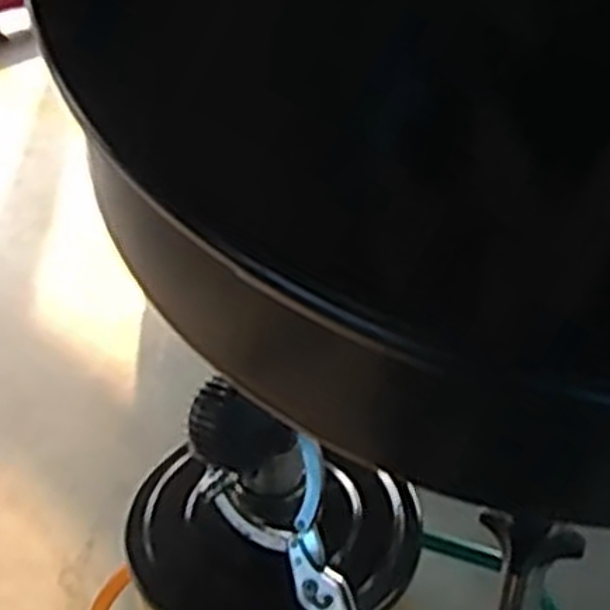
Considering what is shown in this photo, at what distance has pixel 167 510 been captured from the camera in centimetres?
77.2

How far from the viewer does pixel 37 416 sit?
2748 mm

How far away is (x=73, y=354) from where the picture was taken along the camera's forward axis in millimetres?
2823

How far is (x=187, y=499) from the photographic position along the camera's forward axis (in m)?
0.771

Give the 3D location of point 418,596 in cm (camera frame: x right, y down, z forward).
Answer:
(14.1, 36.4, 123.6)

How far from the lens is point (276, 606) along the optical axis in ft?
2.451

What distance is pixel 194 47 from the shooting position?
0.442 metres

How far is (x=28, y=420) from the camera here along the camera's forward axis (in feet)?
9.001

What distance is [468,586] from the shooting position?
1222 millimetres

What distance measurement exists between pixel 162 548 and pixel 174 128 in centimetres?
41.5

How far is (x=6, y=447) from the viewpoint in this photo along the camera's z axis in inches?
106.84

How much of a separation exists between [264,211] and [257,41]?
0.247 ft

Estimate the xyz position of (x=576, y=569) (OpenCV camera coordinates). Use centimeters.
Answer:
(32.1, 31.3, 116.4)

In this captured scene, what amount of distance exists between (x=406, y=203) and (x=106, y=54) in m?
0.146

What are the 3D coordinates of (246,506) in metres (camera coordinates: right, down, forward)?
(-0.041, 0.145, 0.717)
